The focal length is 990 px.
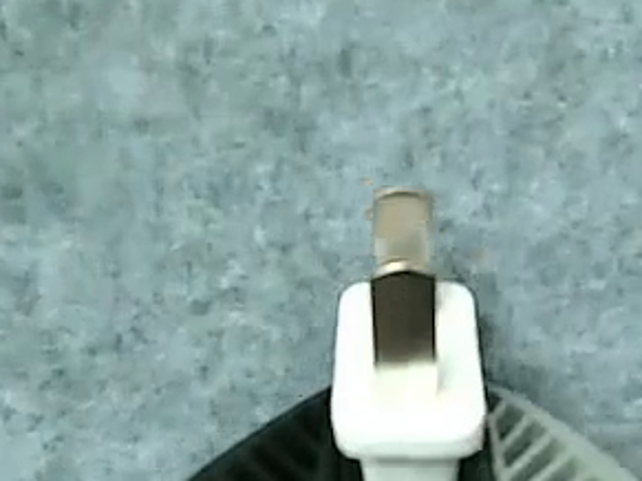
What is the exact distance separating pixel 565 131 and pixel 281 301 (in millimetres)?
39

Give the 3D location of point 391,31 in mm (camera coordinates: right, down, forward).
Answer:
(7, -22, 106)

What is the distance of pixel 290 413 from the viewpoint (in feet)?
0.383

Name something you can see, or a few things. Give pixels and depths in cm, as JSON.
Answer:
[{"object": "white held plug", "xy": [407, 358], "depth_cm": 10.4}]

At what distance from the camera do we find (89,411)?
0.422 feet

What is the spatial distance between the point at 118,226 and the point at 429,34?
43 mm

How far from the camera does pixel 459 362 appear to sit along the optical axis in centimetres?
10.6

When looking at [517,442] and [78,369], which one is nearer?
[517,442]

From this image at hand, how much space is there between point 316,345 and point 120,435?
0.095 ft

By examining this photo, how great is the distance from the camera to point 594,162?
0.346 ft

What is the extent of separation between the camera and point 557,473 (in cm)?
10.2

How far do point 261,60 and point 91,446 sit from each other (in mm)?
55

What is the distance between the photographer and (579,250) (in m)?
0.109

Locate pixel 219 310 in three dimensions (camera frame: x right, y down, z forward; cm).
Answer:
(-1.2, 0.8, 12.0)

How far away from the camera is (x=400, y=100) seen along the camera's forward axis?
0.108 meters

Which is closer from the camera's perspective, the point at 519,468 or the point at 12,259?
the point at 519,468

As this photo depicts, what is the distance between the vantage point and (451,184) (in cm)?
11.0
